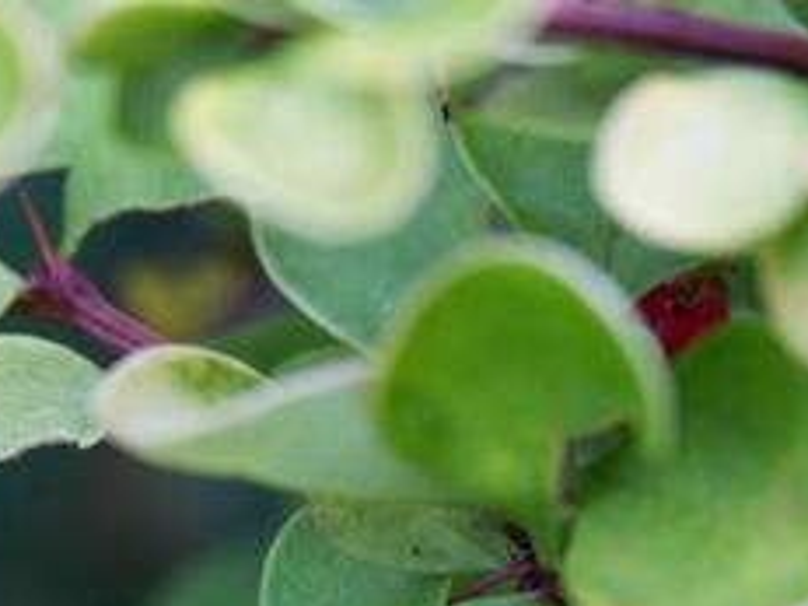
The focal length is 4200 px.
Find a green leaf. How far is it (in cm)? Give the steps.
Location: (257, 425)
Endpoints: (103, 390), (442, 488)
Size in the image = √((442 − 103)² + (488 − 390)²) = 353 px
Physical size ≈ 1.5 cm
Depth = focal length × physical size ÷ size in the image = 4200 × 1.5 ÷ 353 = 17.8 cm
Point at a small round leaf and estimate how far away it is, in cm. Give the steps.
Location: (519, 369)
Endpoints: (379, 390), (659, 352)
Size in the image = √((659 − 379)² + (390 − 352)²) = 283 px
Physical size ≈ 1.2 cm
Depth = focal length × physical size ÷ size in the image = 4200 × 1.2 ÷ 283 = 17.8 cm
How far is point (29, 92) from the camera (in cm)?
17.5
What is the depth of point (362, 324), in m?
0.189
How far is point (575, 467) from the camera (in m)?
0.184
